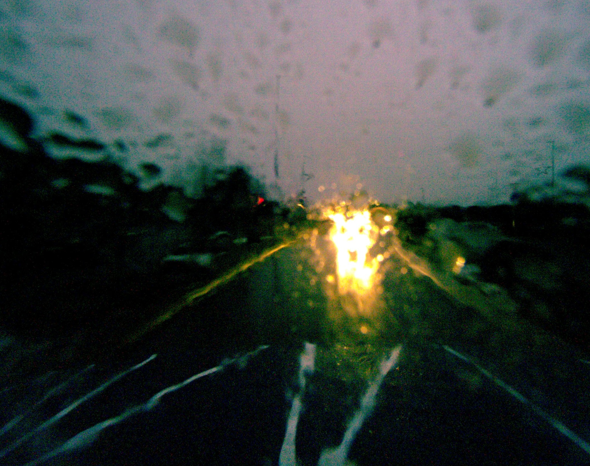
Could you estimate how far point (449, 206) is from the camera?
166 feet

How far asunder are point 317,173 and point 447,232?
18.7 m

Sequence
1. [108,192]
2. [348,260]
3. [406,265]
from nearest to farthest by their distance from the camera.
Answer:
1. [406,265]
2. [348,260]
3. [108,192]

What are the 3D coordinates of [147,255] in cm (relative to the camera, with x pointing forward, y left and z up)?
(1188, 630, -92)

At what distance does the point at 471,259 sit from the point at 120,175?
43847 mm

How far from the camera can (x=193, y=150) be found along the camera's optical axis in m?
10.2

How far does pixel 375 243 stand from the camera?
12.6 meters

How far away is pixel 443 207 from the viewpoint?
173 feet

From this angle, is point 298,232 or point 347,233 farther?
point 347,233

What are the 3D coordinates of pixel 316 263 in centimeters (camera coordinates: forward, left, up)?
(855, -73, -95)

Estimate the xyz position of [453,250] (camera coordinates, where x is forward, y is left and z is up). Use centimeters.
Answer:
(958, -599, -64)

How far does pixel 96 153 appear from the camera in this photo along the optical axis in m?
35.4

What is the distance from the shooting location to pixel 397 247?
36.1 feet

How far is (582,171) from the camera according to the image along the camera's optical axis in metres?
49.8

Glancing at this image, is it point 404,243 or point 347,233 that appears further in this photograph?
point 347,233

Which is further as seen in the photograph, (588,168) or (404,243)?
(588,168)

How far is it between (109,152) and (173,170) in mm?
33664

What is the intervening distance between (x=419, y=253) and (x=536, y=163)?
57.4 feet

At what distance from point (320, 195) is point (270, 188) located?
612 centimetres

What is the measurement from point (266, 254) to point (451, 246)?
27.9ft

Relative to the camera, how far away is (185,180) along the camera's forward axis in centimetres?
947

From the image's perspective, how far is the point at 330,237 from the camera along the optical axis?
15.7 meters

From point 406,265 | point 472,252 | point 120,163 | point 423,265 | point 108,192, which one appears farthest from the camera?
point 120,163
